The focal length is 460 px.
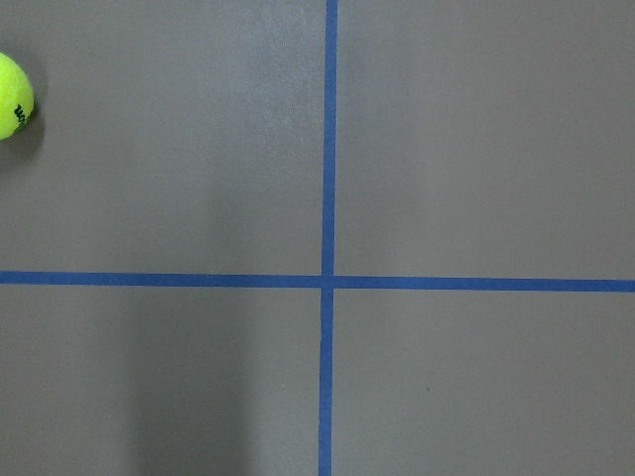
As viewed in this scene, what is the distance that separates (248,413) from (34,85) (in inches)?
12.65

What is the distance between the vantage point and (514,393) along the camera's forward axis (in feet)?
1.218

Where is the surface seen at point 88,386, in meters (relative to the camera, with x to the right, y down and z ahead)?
(-0.178, 0.117, 0.356)

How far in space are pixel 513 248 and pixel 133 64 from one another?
356 mm

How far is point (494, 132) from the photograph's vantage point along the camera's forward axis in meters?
0.395

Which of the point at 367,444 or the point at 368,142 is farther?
the point at 368,142

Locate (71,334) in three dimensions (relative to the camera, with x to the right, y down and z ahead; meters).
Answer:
(-0.194, 0.078, 0.360)

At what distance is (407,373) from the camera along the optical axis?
36.9 centimetres

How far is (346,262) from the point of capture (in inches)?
14.83

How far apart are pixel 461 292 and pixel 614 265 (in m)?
0.135

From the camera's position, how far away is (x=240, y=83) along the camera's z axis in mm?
390

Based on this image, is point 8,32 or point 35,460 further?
point 8,32

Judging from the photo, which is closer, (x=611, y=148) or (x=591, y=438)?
(x=591, y=438)

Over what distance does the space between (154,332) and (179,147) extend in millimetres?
152

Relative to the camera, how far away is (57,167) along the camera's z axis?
373 mm

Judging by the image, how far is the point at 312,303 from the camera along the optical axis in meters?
0.371

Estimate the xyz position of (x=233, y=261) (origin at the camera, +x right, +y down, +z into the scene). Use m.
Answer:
(-0.068, 0.020, 0.372)

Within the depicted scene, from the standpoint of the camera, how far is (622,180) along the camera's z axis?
1.300 ft

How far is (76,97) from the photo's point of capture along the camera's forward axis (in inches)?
14.97

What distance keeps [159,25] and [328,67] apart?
150mm

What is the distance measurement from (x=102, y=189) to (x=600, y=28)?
459mm
